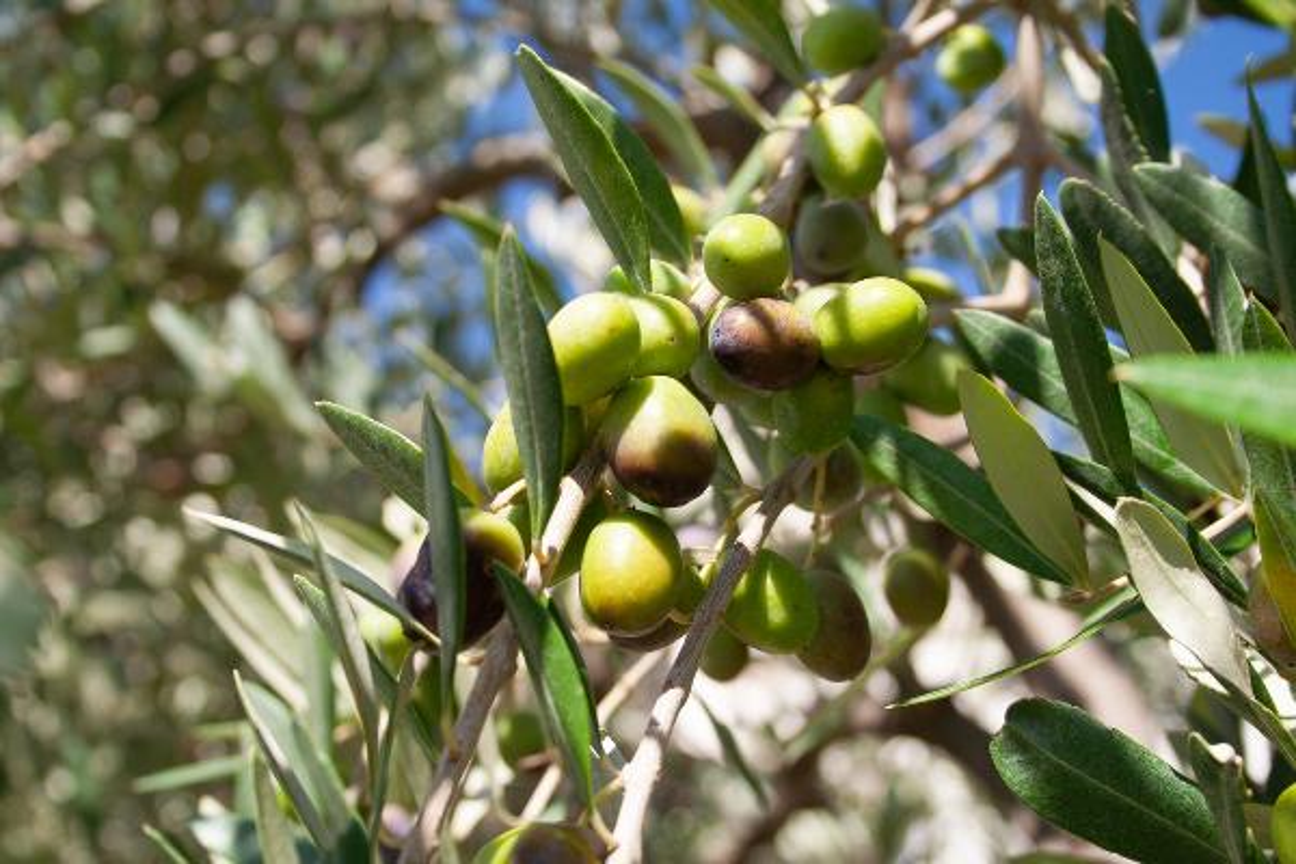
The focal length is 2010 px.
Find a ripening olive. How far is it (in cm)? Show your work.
Position in the image: (476, 579)
Edges: (411, 638), (513, 523)
Size in pixels = √((513 - 411)² + (638 - 523)²) = 154 px
True size ≈ 2.2 cm
Depth = focal length × true size / size in pixels = 2010 × 2.2 / 154 = 28.7 cm
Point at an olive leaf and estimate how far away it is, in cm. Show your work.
Position in the image: (1167, 342)
Edges: (1102, 238), (1234, 493)
Size in pixels = √((1234 - 1102)² + (493 - 238)²) = 287 px
True size ≈ 4.4 cm
Depth = focal length × true size / size in pixels = 2010 × 4.4 / 287 = 30.8 cm
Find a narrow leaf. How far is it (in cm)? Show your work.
Position in the image: (446, 551)
Edges: (428, 400), (450, 720)
Size in pixels = √((450 - 428)² + (720 - 400)²) = 321 px
True size ≈ 4.4 cm
Depth = focal length × true size / size in pixels = 2010 × 4.4 / 321 = 27.6 cm
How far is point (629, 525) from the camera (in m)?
0.297
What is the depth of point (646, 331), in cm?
31.0
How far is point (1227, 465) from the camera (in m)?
0.319
